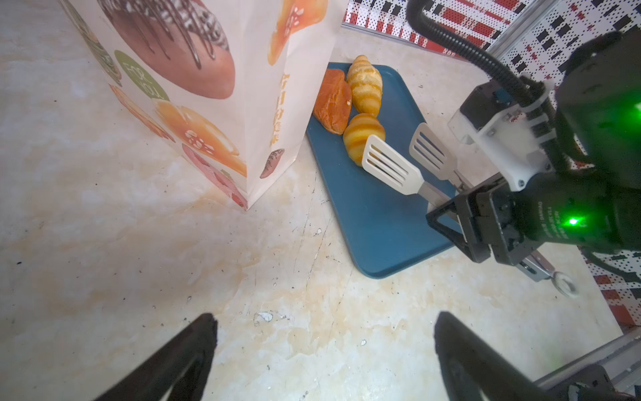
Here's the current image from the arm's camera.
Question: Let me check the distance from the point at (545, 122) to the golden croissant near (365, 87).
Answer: 11.0 inches

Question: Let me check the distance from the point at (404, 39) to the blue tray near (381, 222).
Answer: 21.9 inches

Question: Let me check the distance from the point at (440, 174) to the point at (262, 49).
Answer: 10.5 inches

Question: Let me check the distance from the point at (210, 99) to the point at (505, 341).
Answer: 19.2 inches

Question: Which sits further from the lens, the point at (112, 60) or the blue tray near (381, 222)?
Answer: the blue tray near (381, 222)

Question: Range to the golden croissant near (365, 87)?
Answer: 15.9 inches

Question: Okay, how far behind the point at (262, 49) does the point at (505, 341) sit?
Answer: 9.1 inches

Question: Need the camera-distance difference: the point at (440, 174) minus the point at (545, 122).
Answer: 4.9 inches

